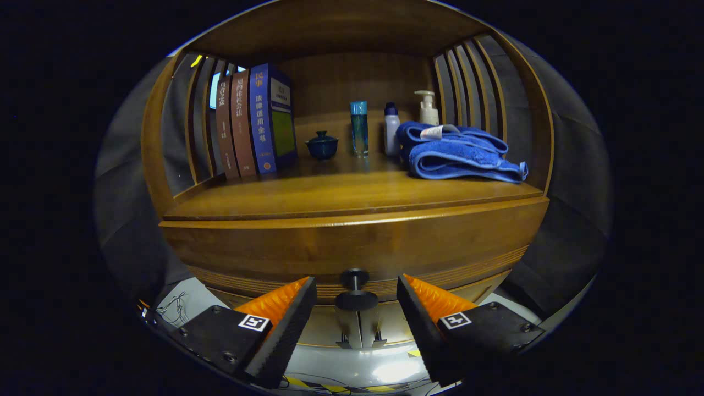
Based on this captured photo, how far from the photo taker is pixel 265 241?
13.4 centimetres

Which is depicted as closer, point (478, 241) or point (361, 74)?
point (478, 241)

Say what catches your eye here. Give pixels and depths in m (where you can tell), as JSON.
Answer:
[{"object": "countertop", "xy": [341, 192], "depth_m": 0.176}, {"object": "towel", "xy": [460, 152], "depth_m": 0.175}, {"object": "wooden cabinet", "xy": [352, 242], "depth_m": 0.135}, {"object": "drawer knob", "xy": [356, 290]}]

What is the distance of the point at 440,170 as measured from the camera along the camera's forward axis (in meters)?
0.198

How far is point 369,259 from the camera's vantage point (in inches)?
5.68

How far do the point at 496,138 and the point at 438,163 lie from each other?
0.388 ft

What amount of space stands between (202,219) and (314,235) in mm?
132

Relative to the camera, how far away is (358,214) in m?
0.137

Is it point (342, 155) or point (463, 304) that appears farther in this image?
point (342, 155)

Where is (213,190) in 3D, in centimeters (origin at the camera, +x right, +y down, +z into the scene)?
(-23.4, -2.8, 22.6)

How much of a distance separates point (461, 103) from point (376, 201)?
0.357 metres

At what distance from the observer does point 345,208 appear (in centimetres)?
14.0

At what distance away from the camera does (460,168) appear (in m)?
0.188

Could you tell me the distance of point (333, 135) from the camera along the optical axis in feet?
1.457

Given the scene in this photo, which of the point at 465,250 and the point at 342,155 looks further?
the point at 342,155

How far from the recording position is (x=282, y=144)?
1.144 feet

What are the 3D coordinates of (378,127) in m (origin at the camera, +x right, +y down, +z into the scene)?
(0.061, -0.234, 0.431)

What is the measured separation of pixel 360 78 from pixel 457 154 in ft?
1.247
